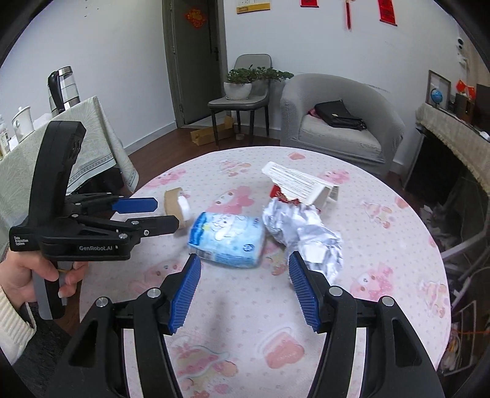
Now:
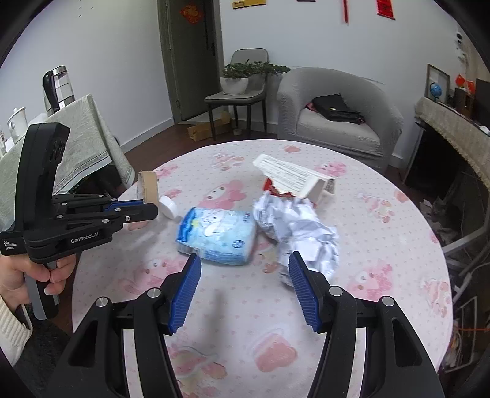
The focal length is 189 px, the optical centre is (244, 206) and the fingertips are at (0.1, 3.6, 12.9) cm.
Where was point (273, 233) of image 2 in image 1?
[281, 238]
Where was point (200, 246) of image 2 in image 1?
[212, 250]
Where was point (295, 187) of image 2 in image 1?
[302, 194]
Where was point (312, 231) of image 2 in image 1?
[318, 236]
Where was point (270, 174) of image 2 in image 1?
[279, 181]
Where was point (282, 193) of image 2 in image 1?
[289, 200]
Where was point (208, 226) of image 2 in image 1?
[219, 230]
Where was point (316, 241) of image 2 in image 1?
[323, 245]
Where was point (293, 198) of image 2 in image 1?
[300, 204]
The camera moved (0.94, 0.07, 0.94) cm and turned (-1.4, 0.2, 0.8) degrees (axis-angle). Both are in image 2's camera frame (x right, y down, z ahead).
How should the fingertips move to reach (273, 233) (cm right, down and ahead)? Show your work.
Match in image 1: (281, 238)
Lens distortion: small
Corrected for the turn = (281, 238) rotated by (1.4, -0.2, -0.8) degrees = (281, 233)
Shift in x = 281 - 273 = 8 px, too small to triangulate
Depth ~ 17.2 cm
Right of the camera = (x - centre x) * depth / focal length = (273 - 244) * 17.2 / 189 = 2.6 cm
Down from the camera = (y - centre y) * depth / focal length = (233 - 206) * 17.2 / 189 = 2.5 cm
Offset = (right, down, depth) - fingertips = (2.6, 2.5, 17.2) - (0.1, 3.6, 12.9) = (2.5, -1.1, 4.3) cm
Between the fingers? no
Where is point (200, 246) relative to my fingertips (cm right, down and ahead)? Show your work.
Match in image 1: (212, 250)
Lens distortion: small
Corrected for the turn = (212, 250) rotated by (1.4, -0.2, -0.8) degrees = (212, 246)
Shift in x = 212 - 200 = 12 px
Pixels from centre = 212 - 244 = -32 px
Depth = (focal length * move right - pixels from centre * move ahead) / shift = (189 * 0.94 - (-32) * 0.94) / 12 = (177.66 - (-30.08)) / 12 = 207.74 / 12 = 17.3 cm
Right of the camera ~ -4.2 cm
Down from the camera ~ 3.8 cm
Offset = (right, down, depth) - fingertips = (-4.2, 3.8, 17.3) - (0.1, 3.6, 12.9) = (-4.3, 0.2, 4.4) cm
Between the fingers? no
